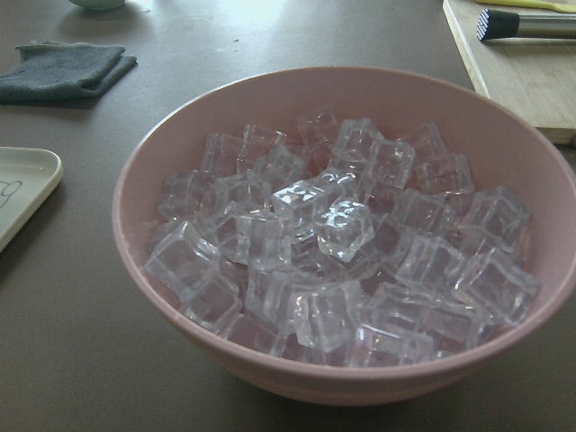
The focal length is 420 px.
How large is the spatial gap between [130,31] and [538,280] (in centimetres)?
58.1

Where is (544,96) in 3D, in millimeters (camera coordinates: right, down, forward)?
(231, -110, 377)

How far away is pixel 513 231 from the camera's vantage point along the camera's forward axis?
0.640 feet

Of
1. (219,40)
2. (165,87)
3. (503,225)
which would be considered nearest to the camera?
(503,225)

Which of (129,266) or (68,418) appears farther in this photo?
(68,418)

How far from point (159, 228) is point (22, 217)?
0.529ft

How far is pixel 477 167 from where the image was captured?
0.235 meters

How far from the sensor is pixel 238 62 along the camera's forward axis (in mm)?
488

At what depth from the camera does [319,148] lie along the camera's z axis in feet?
0.872

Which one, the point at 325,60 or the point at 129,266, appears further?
the point at 325,60

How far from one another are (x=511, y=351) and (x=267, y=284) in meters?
0.141

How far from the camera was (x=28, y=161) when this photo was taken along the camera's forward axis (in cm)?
35.2

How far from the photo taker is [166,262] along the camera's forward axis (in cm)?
17.5

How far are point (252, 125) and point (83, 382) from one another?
0.566ft

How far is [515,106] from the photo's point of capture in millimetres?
367

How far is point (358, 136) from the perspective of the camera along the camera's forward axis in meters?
0.251

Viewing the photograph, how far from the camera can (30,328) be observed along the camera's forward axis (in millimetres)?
246

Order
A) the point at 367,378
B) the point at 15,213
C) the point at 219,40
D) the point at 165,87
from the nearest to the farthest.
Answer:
the point at 367,378 < the point at 15,213 < the point at 165,87 < the point at 219,40

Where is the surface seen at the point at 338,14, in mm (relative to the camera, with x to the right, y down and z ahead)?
(70, -283, 581)

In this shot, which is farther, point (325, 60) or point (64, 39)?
point (64, 39)

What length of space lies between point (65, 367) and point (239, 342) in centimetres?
11.7

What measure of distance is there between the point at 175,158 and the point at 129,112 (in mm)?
227

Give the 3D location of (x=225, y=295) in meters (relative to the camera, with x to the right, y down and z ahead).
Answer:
(-0.028, 0.034, 0.186)
